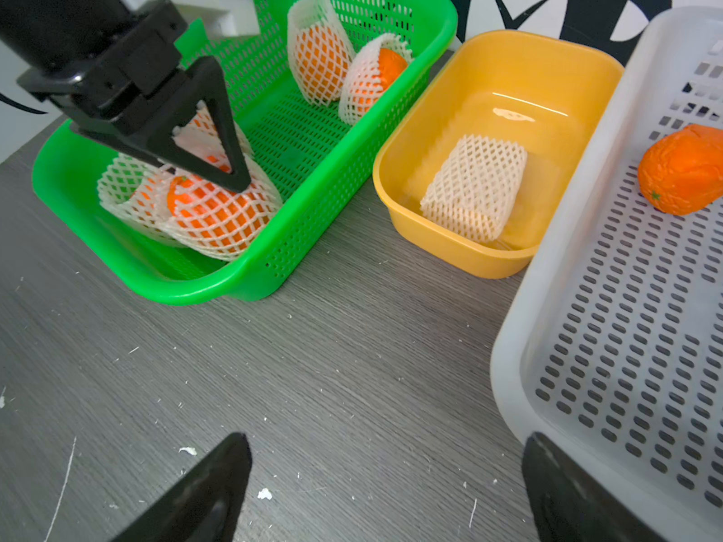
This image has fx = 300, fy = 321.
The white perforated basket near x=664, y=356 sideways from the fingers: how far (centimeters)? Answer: right: 21.1
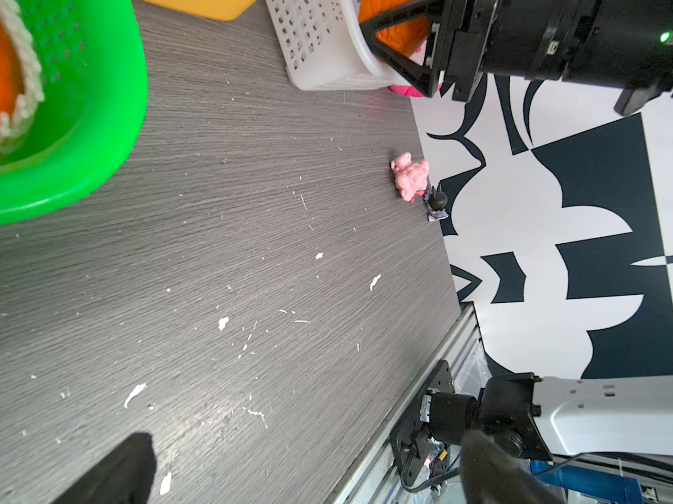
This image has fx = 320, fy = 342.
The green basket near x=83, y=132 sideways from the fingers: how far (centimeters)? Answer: left: 7.8
